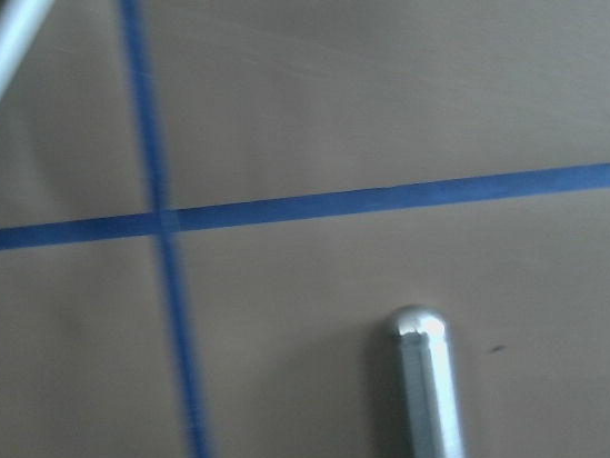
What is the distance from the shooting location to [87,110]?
0.757 ft

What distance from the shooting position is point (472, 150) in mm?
213

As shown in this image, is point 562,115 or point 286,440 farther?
point 286,440

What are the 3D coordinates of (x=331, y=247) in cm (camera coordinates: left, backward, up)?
(-1.1, -22.2, -0.8)

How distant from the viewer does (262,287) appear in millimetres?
226

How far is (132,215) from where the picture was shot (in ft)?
0.760

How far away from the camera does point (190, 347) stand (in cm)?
23.2

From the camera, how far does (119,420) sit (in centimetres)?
23.9

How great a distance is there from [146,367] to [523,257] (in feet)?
0.566

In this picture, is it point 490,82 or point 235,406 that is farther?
point 235,406

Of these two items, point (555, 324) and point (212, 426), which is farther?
point (212, 426)

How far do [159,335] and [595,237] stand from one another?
19.1 centimetres

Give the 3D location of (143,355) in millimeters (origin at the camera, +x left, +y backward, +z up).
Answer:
(74, -236, -58)

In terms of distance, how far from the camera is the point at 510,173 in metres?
0.212

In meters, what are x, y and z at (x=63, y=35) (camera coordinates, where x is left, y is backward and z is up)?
(0.107, -0.229, 0.086)

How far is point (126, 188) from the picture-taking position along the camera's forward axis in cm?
23.1

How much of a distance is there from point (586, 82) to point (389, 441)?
0.169 meters

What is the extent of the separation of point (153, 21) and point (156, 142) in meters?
0.052

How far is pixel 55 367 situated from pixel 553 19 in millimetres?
264

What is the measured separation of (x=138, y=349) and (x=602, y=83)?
0.743ft

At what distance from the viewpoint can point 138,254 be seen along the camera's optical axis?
23.3 centimetres
